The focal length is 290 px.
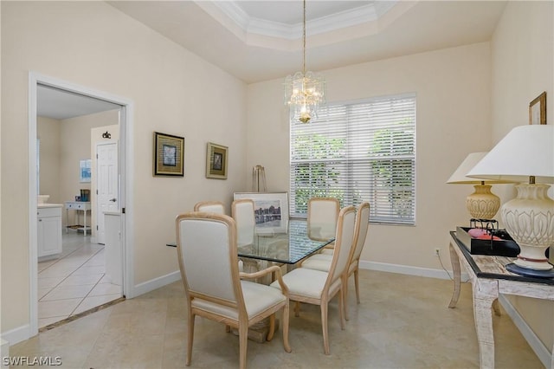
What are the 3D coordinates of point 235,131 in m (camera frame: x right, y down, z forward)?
(-0.71, -0.90, 4.95)

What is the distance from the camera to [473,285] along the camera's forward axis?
170cm

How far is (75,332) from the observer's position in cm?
244

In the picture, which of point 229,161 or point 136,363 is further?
point 229,161

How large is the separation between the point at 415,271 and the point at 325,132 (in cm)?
242

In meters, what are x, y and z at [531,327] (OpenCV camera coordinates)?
(1.97, 1.11, 2.28)

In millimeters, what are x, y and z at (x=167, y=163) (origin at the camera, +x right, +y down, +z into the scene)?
(-1350, -262, 3619)

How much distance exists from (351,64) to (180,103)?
8.35 feet

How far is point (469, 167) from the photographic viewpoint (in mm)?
2703

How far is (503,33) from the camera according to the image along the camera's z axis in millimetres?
3072

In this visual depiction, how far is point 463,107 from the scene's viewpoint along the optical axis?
3.78 m

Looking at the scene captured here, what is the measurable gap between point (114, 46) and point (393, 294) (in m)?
3.99

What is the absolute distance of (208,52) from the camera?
4.00 metres

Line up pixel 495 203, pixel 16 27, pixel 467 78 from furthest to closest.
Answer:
pixel 467 78 > pixel 495 203 > pixel 16 27

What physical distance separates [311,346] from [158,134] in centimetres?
276

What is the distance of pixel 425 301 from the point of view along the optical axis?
10.3ft

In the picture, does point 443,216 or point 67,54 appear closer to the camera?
point 67,54

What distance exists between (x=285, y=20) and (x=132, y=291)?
371cm

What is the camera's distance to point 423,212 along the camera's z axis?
3.99 metres

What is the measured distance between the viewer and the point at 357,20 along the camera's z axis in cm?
357

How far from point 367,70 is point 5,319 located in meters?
4.80

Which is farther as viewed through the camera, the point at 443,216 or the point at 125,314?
the point at 443,216

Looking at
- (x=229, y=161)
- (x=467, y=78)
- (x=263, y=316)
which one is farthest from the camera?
(x=229, y=161)
